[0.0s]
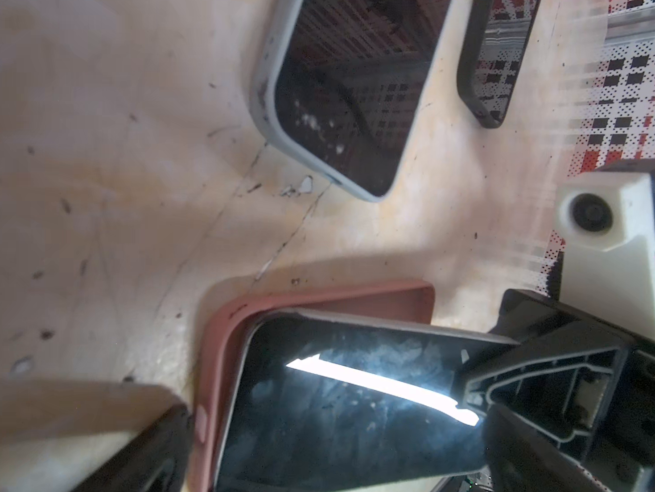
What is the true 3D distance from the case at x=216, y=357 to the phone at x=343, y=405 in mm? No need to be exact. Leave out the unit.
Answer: 55
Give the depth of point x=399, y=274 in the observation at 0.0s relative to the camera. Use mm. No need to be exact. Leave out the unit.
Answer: 176
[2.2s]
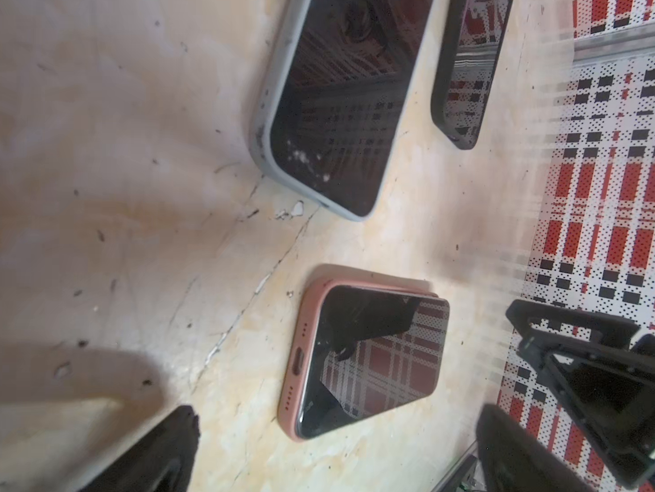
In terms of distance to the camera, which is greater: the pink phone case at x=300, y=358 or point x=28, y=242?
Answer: pink phone case at x=300, y=358
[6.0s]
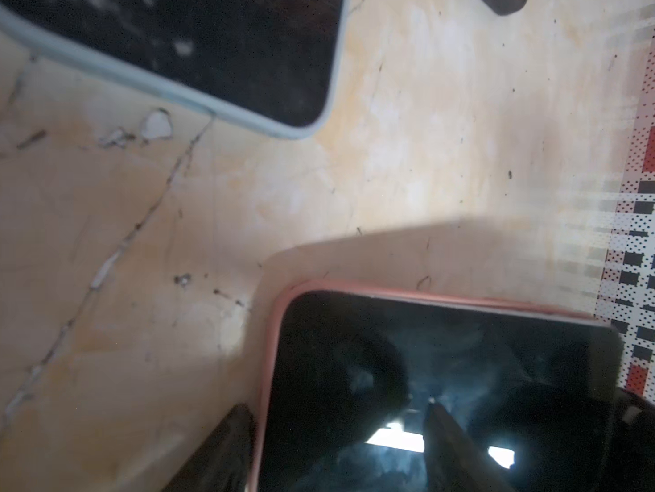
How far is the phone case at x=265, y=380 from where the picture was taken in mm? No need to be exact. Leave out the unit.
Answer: 92
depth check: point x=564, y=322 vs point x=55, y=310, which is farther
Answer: point x=564, y=322
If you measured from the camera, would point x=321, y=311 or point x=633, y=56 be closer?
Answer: point x=321, y=311
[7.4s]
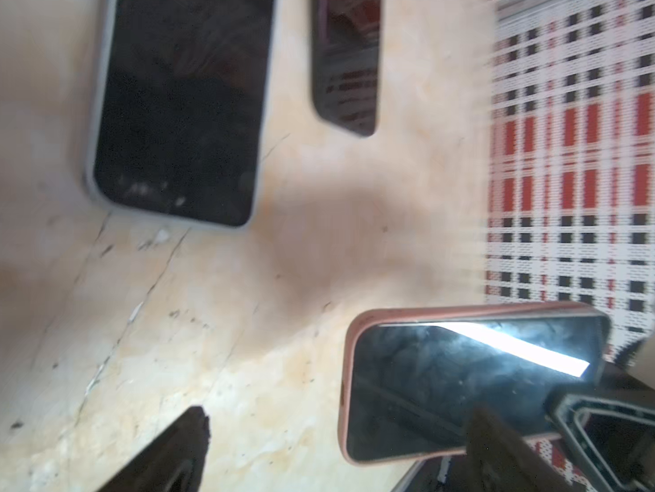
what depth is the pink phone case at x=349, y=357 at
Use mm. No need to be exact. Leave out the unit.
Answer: 135
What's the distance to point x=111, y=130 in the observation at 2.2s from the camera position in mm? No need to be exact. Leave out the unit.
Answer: 81
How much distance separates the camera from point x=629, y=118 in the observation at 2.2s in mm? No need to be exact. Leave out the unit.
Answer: 567
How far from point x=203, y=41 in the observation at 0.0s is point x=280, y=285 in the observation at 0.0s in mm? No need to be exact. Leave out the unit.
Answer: 74
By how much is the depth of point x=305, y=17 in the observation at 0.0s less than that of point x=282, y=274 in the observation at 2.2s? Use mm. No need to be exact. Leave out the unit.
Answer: 42
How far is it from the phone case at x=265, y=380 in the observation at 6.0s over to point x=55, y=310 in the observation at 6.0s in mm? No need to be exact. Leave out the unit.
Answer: 54
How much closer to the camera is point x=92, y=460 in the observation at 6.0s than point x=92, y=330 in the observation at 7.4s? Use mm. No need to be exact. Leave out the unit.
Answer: 50
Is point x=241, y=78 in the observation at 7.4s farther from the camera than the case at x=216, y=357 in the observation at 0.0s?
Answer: Yes.
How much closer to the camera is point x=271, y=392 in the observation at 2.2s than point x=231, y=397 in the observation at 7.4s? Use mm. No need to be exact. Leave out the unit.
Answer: 34
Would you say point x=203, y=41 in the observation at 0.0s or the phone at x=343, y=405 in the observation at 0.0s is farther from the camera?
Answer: phone at x=343, y=405 in the observation at 0.0s
